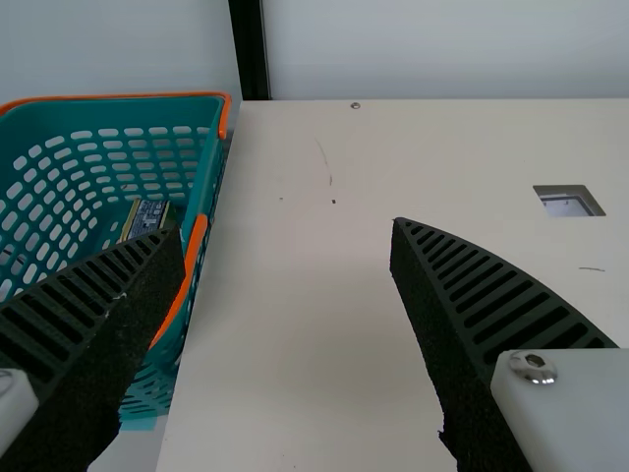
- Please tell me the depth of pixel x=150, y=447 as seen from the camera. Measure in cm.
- The camera is 36.0 cm from pixel x=150, y=447.
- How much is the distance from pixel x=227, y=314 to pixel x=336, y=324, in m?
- approx 0.099 m
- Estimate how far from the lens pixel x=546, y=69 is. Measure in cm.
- Around 59.3 cm.
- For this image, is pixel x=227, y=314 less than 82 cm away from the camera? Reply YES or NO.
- YES
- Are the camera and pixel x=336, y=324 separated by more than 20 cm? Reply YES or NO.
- YES
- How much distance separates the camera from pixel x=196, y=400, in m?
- It's roughly 0.298 m from the lens.
